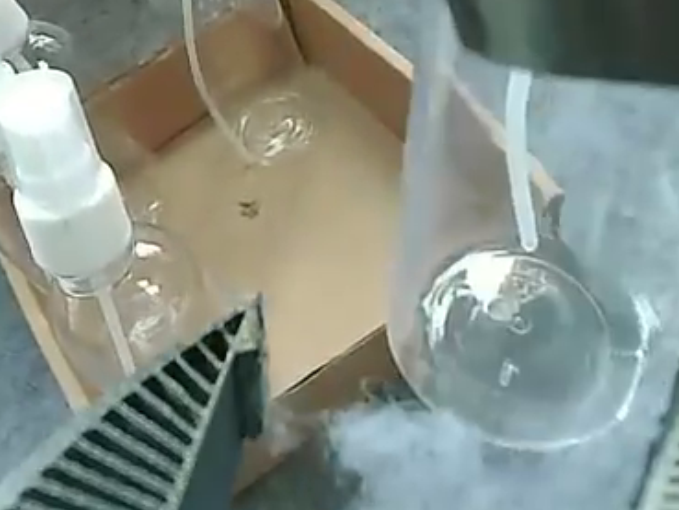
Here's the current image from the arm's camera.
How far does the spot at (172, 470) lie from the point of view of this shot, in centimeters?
Roughly 9.8 centimeters.
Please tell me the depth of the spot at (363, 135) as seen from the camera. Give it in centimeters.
Roughly 32.6 centimeters.
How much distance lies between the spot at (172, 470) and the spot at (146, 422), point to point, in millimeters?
Roughly 8 millimeters.
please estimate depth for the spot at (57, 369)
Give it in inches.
Roughly 9.9 inches.
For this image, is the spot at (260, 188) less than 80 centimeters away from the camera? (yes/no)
Yes.
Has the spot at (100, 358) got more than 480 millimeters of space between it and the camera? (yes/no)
No.
